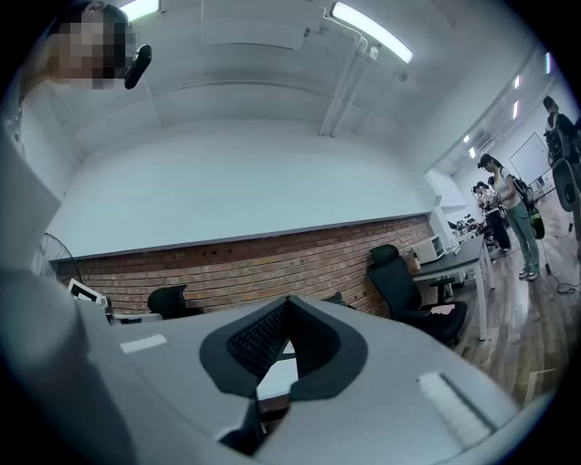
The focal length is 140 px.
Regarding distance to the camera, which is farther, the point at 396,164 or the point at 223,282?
the point at 396,164

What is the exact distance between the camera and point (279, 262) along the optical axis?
1015 millimetres

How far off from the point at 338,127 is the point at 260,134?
1073 millimetres

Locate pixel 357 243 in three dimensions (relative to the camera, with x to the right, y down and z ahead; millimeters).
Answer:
(643, 107, 1245)

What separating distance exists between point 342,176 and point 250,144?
101.5 centimetres

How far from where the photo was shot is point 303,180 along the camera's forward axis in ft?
3.94

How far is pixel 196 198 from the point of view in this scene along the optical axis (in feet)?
2.94

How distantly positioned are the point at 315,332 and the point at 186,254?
3.666 ft

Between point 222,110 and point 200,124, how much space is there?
0.32m

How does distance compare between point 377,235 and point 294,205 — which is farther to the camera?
point 377,235

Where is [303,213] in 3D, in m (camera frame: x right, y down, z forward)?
(0.103, -0.149, 1.060)

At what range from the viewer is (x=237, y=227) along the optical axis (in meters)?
0.90

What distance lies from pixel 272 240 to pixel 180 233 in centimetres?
66.6

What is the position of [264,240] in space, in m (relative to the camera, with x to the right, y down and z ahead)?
(-0.201, 0.064, 1.051)

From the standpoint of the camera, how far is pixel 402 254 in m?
1.34

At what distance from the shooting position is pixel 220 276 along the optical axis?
88.0cm

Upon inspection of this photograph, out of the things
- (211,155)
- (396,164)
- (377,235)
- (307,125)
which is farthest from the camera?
(396,164)

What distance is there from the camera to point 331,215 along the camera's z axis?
1.12 meters

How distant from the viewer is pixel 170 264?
2.654ft

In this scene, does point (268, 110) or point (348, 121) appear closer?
point (268, 110)

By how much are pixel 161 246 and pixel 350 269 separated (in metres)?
1.46

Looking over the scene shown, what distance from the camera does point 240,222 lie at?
3.013 feet

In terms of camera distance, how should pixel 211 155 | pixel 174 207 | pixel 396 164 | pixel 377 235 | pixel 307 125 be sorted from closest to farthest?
pixel 174 207
pixel 211 155
pixel 377 235
pixel 307 125
pixel 396 164
